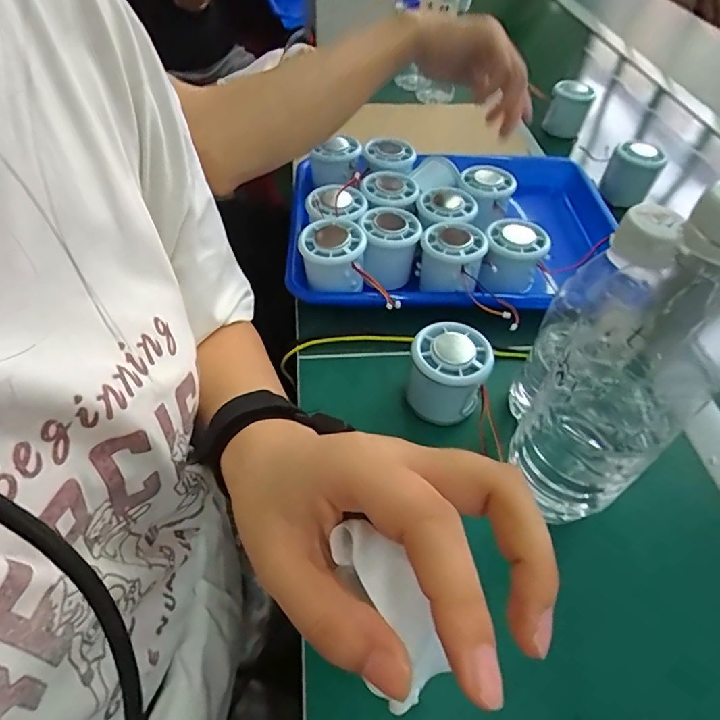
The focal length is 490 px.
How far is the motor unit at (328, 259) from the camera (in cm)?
43.1
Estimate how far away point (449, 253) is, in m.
0.417
